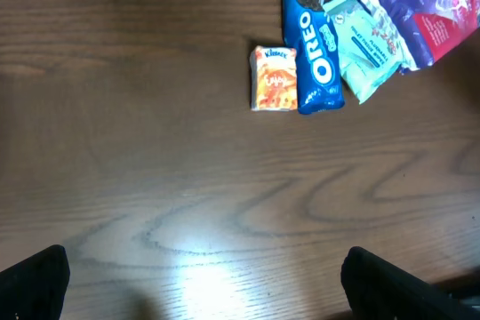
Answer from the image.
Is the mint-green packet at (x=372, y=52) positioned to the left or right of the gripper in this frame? Right.
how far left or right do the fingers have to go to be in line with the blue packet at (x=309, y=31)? Right 125 mm.
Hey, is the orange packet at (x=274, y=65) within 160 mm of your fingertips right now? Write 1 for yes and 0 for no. 0
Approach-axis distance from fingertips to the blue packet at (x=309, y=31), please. 302 mm.
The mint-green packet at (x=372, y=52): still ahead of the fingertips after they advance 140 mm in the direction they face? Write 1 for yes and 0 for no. 1
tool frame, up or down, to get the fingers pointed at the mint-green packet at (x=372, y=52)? Up.
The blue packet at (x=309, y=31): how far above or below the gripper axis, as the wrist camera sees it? Up 60 mm.
